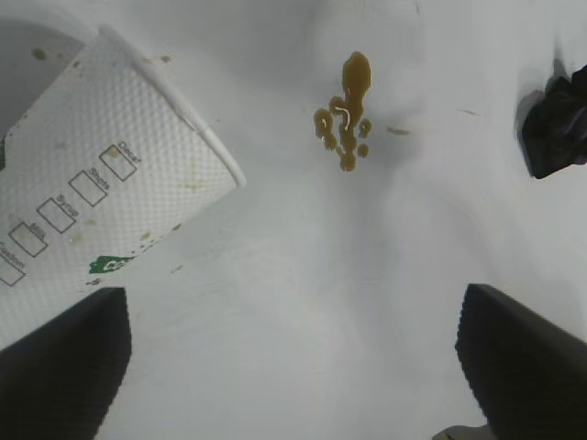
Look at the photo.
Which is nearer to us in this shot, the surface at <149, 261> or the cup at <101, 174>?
Should be the cup at <101, 174>.

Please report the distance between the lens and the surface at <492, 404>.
It's roughly 10.8 cm from the lens.

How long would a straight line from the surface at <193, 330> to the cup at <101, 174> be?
It comes to 13.7 cm.

